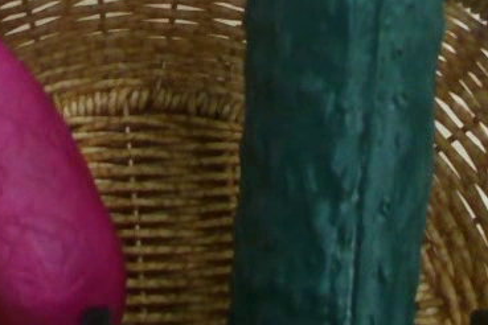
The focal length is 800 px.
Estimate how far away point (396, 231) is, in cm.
15.5
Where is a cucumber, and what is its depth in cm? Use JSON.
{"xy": [345, 1], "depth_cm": 15.4}
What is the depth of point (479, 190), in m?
0.22
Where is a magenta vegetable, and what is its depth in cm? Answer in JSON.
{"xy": [28, 237], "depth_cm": 20.3}
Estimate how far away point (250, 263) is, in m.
0.17
